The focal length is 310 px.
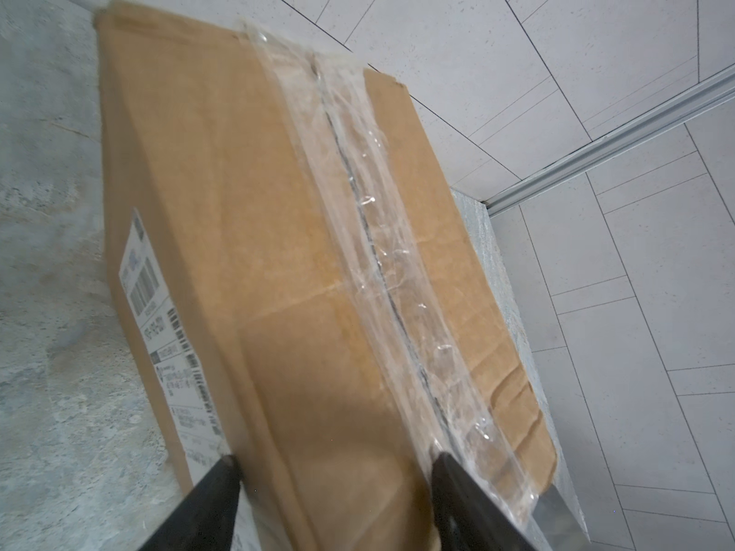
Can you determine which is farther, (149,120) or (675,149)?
(675,149)

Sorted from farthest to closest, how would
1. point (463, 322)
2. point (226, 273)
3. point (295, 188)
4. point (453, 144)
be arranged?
point (453, 144) > point (463, 322) > point (295, 188) > point (226, 273)

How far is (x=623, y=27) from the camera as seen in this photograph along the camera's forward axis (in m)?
0.418

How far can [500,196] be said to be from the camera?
0.746 m

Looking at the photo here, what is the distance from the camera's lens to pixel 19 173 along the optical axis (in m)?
0.162

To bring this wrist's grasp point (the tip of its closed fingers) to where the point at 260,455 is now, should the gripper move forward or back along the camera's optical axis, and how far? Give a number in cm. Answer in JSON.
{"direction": "back", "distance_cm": 2.2}

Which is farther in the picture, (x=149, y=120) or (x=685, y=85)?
(x=685, y=85)

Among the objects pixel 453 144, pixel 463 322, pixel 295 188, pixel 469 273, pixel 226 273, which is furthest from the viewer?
pixel 453 144

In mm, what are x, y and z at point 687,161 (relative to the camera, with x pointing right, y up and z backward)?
(514, 171, -573)

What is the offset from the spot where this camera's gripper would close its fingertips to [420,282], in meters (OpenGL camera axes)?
(0.031, 0.053, -0.034)

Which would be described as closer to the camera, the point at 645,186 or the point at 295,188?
the point at 295,188

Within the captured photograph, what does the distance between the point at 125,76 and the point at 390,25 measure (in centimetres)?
33.2

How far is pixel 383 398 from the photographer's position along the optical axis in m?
0.093

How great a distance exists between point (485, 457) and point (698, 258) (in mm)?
659

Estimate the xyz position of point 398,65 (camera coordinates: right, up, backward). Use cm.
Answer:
(3.3, 22.8, -37.9)

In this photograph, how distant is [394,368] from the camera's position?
99mm

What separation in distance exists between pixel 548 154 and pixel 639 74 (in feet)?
0.503

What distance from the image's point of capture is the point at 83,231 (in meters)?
0.176

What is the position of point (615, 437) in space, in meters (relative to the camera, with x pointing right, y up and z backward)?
(0.450, -0.279, -0.600)

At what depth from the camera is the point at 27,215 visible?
15.9cm

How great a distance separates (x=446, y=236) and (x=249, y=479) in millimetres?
123

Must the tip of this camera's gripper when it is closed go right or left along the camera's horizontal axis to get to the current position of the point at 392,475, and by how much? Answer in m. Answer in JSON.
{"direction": "right", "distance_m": 0.018}

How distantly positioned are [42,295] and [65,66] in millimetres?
157

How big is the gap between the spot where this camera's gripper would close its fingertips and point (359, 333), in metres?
0.040

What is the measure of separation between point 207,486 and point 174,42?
0.117 metres

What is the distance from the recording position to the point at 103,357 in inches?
6.40

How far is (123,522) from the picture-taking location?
0.145m
